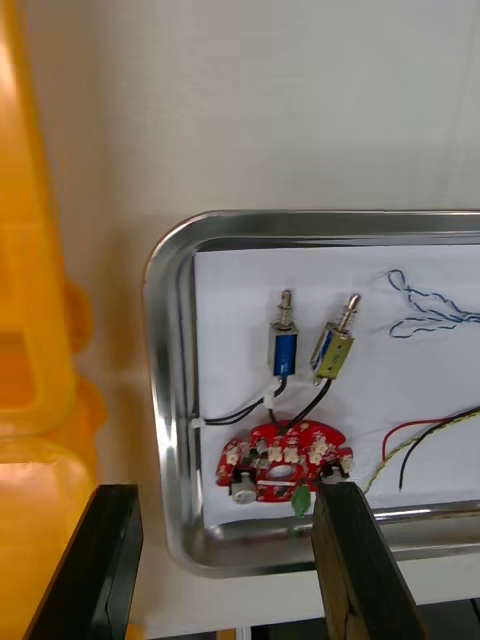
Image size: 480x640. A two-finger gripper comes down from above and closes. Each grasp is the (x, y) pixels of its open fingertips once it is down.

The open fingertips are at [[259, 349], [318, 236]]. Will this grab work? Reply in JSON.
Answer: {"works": false, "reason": "slips"}

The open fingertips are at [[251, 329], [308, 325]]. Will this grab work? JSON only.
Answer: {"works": true}

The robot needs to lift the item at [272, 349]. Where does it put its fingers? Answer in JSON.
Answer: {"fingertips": [[255, 342], [304, 340]]}

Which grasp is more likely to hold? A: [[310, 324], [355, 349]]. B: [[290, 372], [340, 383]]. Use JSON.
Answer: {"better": "A", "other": "slips"}

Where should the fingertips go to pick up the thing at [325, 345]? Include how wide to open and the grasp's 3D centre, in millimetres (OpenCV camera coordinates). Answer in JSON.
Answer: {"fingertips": [[309, 322], [359, 347]], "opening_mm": 38, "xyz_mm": [63, 15, 239]}

